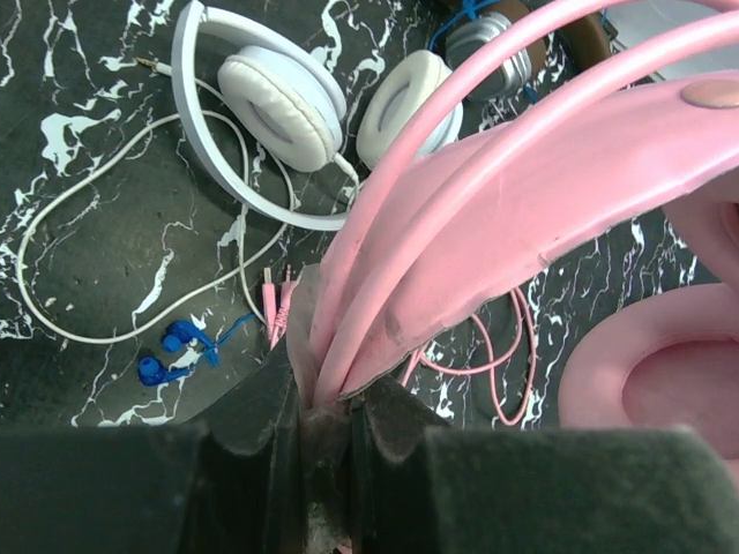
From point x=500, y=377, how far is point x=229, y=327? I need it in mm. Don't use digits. two hundred fifty-four millimetres
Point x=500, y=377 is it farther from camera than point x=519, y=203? yes
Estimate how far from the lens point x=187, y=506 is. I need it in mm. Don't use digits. thirty-five millimetres
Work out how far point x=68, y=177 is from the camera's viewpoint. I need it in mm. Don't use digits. three hundred seven millimetres
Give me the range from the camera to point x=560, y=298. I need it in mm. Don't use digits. five hundred four millimetres
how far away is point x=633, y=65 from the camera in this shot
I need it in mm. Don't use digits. eighty-nine millimetres
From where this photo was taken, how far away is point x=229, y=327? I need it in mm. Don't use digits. three hundred fifty-two millimetres
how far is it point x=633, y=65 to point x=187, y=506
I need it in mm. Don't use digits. ninety-six millimetres
